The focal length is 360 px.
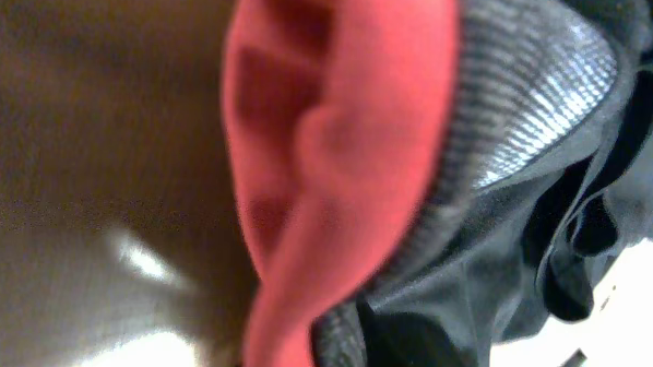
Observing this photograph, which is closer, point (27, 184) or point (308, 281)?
point (27, 184)

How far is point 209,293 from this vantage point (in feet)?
0.265

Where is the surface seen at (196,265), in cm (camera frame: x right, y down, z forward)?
(-2.8, 1.8, 7.6)

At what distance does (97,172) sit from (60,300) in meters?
0.025

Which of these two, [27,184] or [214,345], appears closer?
[27,184]

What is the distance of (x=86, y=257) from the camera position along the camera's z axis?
6.1cm

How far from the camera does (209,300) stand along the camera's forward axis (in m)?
0.082

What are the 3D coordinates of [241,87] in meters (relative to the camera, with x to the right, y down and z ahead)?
(-0.016, -0.018, 0.066)

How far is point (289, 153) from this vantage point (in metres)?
0.070

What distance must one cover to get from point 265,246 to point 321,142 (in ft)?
0.084

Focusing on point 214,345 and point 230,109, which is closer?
point 230,109

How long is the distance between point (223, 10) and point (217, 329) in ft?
0.235

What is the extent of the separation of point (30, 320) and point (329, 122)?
0.206 feet

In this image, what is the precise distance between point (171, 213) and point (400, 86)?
0.049 meters

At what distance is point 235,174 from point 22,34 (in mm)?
38

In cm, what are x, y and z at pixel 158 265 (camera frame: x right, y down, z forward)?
(-3.4, 1.6, 7.0)

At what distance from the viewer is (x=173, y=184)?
65 millimetres

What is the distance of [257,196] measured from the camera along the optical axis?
7.3cm

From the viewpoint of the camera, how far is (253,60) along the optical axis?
6.5 cm

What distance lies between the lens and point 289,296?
7.3 cm

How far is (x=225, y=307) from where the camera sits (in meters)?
0.086
